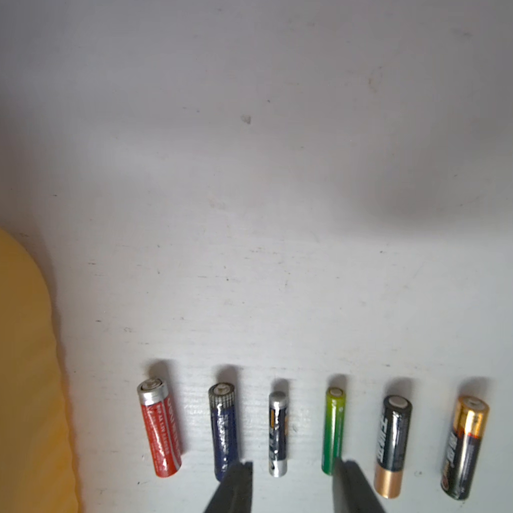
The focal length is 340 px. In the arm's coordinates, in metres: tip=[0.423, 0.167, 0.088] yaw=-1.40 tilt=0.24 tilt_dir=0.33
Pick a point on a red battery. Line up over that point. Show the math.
Red battery: pixel (153, 390)
Spot straight below the gripper: (295, 359)
Offset right in the picture ~ -0.069 m
Offset up in the picture ~ -0.011 m
Picture right, in the arm's axes = (cos(yaw), sin(yaw)) = (cos(-1.40), sin(-1.40)) = (0.170, -0.985)
Picture up, in the arm's axes = (-sin(yaw), cos(yaw)) = (0.985, 0.170)
Move = offset right * picture right + offset up * picture up = -0.069 * (0.170, -0.985) + (-0.011) * (0.985, 0.170) = (-0.023, 0.066) m
Target = tip + move = (0.423, 0.167) + (-0.023, 0.066) = (0.400, 0.233) m
Length of the move = sqrt((-0.023)**2 + 0.066**2) = 0.070 m
Lined up already (within 0.02 m)? 0.070 >= 0.02, so no
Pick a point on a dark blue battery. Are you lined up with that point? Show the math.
Dark blue battery: pixel (223, 390)
Spot straight below the gripper: (295, 359)
Offset right in the picture ~ -0.035 m
Offset up in the picture ~ -0.013 m
Picture right, in the arm's axes = (cos(yaw), sin(yaw)) = (cos(-1.40), sin(-1.40)) = (0.170, -0.985)
Picture up, in the arm's axes = (-sin(yaw), cos(yaw)) = (0.985, 0.170)
Move = offset right * picture right + offset up * picture up = -0.035 * (0.170, -0.985) + (-0.013) * (0.985, 0.170) = (-0.019, 0.032) m
Target = tip + move = (0.423, 0.167) + (-0.019, 0.032) = (0.404, 0.199) m
Length of the move = sqrt((-0.019)**2 + 0.032**2) = 0.037 m
Lined up (within 0.02 m)? 0.037 >= 0.02, so no
